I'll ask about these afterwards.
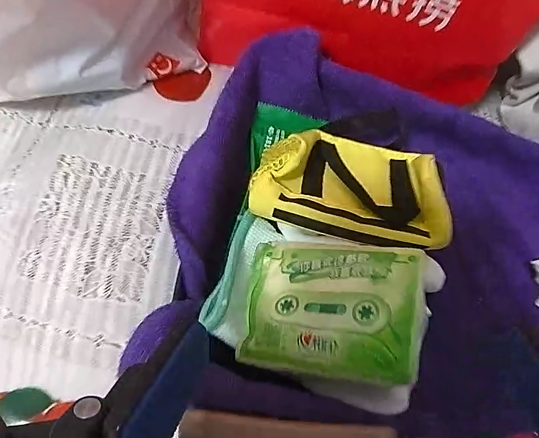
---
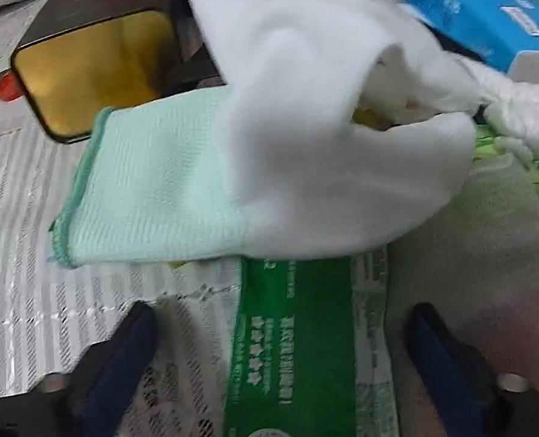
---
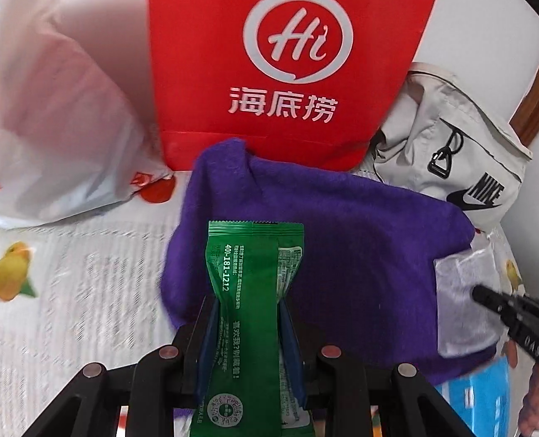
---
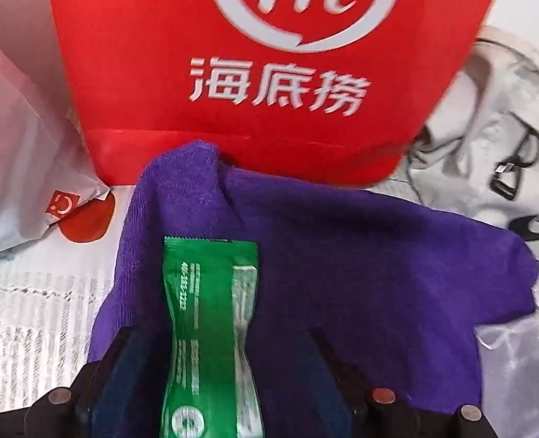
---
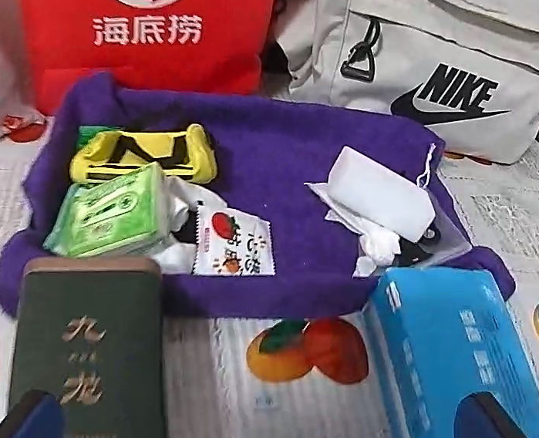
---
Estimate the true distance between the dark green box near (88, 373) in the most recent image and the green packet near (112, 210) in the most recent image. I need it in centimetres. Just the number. 11
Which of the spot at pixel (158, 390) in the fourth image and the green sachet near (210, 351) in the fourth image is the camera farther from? green sachet near (210, 351) in the fourth image
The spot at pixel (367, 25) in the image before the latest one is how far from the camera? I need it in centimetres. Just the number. 13
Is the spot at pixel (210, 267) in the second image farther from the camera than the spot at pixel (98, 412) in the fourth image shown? yes
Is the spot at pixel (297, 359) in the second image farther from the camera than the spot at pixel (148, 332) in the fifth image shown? no
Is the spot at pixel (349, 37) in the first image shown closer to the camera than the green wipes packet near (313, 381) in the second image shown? no
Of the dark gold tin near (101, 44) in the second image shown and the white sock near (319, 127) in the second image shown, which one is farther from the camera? dark gold tin
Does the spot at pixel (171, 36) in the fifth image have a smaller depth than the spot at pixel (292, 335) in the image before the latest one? no
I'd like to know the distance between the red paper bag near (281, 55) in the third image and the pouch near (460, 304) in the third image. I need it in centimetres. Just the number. 30
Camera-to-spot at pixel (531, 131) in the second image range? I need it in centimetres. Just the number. 10
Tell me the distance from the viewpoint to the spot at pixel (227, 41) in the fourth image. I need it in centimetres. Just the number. 13
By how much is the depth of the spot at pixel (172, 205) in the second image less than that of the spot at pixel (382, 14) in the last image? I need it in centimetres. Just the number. 31
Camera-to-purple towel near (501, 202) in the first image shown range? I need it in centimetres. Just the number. 27
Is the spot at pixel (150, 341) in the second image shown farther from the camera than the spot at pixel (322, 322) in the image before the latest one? no
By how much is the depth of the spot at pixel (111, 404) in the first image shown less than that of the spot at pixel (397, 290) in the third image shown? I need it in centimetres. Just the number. 15
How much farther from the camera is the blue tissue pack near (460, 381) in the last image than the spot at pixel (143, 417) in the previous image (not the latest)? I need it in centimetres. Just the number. 13
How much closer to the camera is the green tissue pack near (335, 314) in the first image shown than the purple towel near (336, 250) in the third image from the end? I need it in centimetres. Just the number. 9
